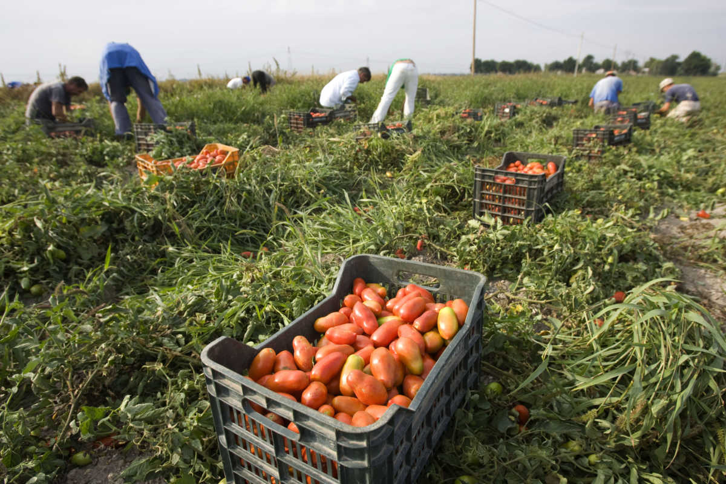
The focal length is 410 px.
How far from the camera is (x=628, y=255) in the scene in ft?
10.3

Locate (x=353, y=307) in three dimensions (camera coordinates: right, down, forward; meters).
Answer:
(-0.05, 0.30, 1.87)

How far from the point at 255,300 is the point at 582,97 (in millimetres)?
14888

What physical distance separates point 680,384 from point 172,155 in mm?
5155

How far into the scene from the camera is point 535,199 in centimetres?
334

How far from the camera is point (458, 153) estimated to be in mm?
5562

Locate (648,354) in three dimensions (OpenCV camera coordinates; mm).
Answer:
(1221, 483, 1752)

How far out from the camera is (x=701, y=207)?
4.53 metres

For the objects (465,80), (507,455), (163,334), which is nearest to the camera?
(507,455)

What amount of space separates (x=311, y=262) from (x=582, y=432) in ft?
5.60

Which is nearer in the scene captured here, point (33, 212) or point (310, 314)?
point (310, 314)

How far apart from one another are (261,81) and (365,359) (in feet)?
34.2

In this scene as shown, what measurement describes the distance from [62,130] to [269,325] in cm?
592

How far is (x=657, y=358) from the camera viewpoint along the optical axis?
5.62 feet

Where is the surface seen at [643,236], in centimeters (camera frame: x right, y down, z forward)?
(224, -5, 327)

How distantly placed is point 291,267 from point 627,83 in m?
29.6

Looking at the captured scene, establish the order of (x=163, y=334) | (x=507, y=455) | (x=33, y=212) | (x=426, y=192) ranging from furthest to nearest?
(x=426, y=192), (x=33, y=212), (x=163, y=334), (x=507, y=455)

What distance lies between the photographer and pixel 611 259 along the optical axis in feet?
9.21

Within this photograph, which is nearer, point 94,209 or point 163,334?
point 163,334

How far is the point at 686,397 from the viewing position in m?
1.57

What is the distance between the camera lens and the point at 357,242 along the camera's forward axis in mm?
3135

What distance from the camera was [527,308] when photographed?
2367 mm

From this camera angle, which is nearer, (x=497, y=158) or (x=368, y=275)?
(x=368, y=275)
